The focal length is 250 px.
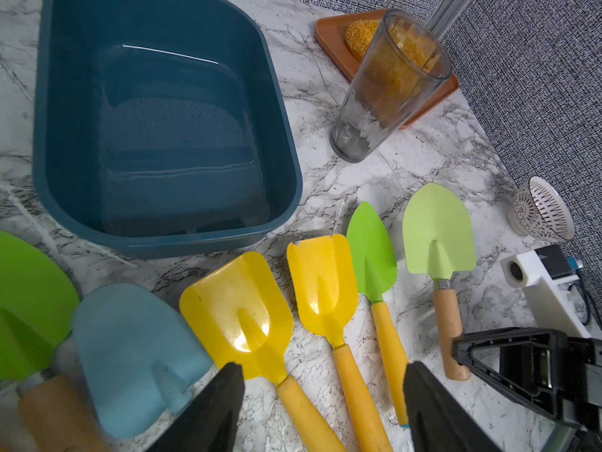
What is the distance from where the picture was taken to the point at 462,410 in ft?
0.219

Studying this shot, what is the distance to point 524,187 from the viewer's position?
386mm

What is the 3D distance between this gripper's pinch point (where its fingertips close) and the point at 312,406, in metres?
0.128

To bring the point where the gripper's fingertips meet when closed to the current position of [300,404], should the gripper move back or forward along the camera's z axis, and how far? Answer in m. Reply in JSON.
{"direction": "forward", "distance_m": 0.096}

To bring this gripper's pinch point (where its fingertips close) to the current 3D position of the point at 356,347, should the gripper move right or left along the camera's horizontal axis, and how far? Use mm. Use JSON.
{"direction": "right", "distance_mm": 48}

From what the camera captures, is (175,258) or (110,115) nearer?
(175,258)

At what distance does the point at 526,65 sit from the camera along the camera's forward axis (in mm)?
472

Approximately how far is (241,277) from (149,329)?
0.228ft

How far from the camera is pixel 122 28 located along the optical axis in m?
0.250

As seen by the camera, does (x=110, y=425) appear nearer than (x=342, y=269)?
Yes

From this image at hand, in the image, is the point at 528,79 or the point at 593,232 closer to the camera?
the point at 593,232

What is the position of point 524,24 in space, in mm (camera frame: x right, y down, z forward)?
(436, -368, 465)

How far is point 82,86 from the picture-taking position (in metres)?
0.224

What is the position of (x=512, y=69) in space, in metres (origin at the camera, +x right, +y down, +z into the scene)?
(0.436, -0.303, 0.491)

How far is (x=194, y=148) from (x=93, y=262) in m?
0.122

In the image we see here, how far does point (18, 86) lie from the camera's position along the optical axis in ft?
0.741

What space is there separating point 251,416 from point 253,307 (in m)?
0.074

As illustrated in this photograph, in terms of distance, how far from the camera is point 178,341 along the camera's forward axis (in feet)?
0.614

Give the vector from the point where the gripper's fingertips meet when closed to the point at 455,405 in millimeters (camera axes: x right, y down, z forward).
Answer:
(37, -4, -26)

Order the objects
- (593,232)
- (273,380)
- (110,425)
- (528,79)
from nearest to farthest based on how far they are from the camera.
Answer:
(110,425) → (273,380) → (593,232) → (528,79)

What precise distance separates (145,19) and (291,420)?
1.172 ft

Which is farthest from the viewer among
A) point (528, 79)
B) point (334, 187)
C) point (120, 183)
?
point (528, 79)

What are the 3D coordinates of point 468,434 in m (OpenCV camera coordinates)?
(0.041, 0.048, 0.058)

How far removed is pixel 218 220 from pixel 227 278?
0.056 metres

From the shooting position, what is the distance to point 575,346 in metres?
0.185

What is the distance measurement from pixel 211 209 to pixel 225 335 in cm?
10.4

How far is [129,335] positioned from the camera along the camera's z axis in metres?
0.180
